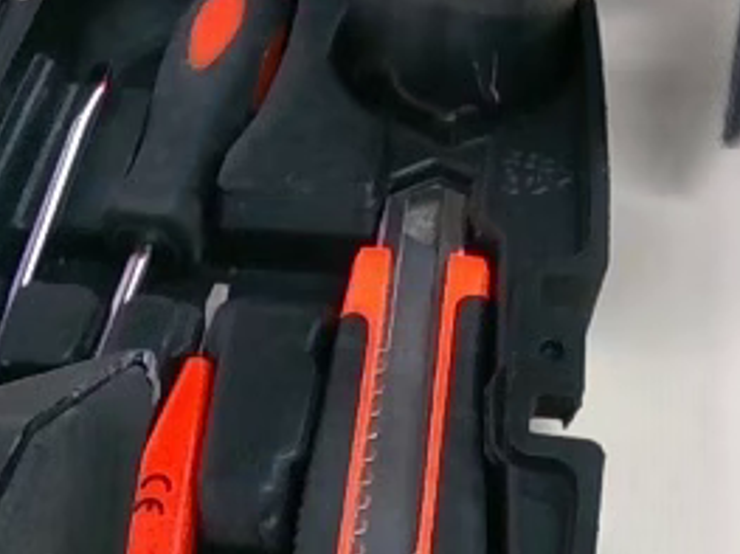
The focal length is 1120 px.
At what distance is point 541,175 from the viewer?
0.784 feet

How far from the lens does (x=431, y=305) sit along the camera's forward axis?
22.1 cm

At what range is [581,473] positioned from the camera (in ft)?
0.62

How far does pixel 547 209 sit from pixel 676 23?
0.280 ft

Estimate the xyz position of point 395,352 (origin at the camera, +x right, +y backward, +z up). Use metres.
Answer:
(0.005, -0.215, -0.015)

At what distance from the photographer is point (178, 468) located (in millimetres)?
206

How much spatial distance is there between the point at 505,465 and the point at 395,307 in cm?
4.1

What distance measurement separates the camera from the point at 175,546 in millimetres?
198

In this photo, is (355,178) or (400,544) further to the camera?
(355,178)

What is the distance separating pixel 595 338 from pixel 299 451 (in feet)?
0.23

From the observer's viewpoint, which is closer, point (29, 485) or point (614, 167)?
point (29, 485)

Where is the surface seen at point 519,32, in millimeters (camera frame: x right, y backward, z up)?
(34, -250, 55)

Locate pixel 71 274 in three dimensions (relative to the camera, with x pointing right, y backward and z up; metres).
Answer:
(-0.064, -0.243, 0.000)

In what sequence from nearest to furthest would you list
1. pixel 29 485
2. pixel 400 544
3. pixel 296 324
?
pixel 29 485 → pixel 400 544 → pixel 296 324

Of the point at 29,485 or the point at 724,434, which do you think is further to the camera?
the point at 724,434

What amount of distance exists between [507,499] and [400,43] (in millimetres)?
111

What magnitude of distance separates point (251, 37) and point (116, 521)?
19.2 cm

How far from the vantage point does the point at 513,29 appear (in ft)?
0.82

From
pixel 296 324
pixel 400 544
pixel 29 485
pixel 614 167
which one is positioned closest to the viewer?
pixel 29 485

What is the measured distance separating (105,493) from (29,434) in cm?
1.5

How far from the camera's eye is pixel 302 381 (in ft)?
0.71

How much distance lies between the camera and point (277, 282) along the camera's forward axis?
0.792 feet

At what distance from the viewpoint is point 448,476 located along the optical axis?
198mm
